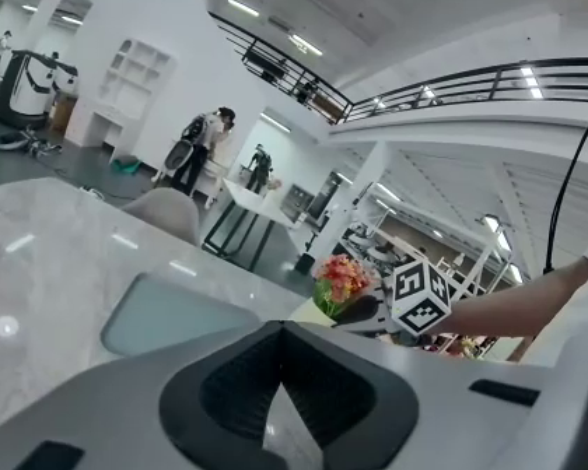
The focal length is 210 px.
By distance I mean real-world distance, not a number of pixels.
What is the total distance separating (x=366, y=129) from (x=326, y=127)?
1346mm

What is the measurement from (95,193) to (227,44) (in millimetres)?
2983

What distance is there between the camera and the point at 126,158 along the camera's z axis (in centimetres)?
265.1

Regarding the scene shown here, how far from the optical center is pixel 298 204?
548.2cm

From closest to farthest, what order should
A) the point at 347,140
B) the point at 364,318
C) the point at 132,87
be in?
the point at 364,318 < the point at 132,87 < the point at 347,140

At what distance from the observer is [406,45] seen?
3318 mm

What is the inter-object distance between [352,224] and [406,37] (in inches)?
176.96

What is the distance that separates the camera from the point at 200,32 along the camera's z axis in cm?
230.6

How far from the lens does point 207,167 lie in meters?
3.041

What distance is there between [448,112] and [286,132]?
3.665 m

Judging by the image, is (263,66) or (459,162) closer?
(459,162)

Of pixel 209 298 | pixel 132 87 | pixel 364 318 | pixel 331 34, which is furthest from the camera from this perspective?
pixel 331 34

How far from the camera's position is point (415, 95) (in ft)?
10.181

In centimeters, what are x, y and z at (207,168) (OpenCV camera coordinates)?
(-135.1, -104.0, 306.0)

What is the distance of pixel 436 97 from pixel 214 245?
369.8 centimetres

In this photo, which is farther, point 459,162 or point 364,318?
point 459,162

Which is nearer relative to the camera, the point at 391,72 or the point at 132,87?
the point at 132,87

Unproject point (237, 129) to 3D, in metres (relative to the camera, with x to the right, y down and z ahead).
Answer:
(-0.933, -1.759, 3.182)

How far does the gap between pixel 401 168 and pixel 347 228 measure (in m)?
1.957

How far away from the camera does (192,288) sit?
540 millimetres

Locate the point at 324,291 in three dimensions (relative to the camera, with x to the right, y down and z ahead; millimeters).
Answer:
(58, 109, 402)

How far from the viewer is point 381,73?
4360 millimetres

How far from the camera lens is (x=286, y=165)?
5.081 metres
